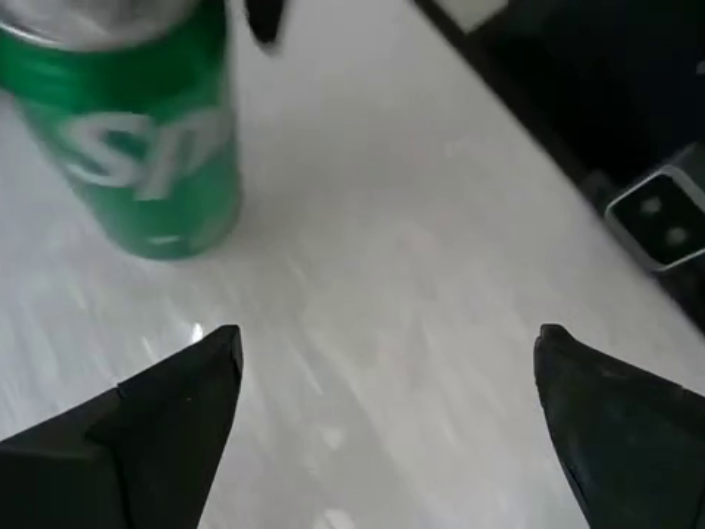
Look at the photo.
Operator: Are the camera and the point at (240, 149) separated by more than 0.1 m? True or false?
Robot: true
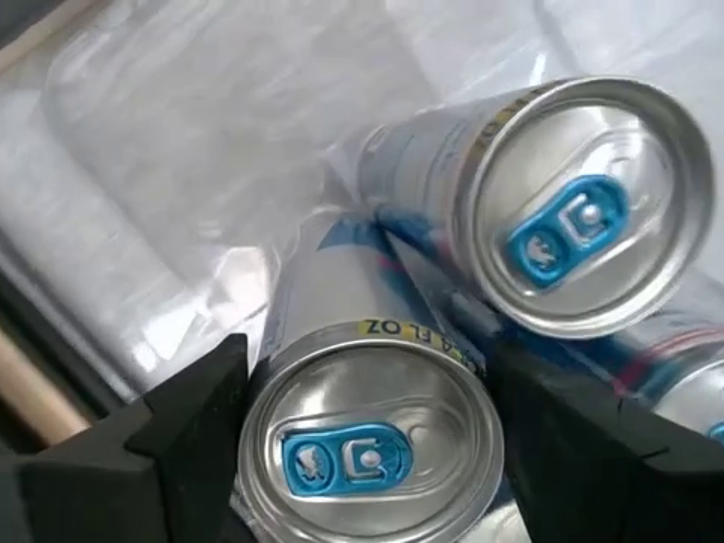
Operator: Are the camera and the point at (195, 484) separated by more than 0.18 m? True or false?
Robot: false
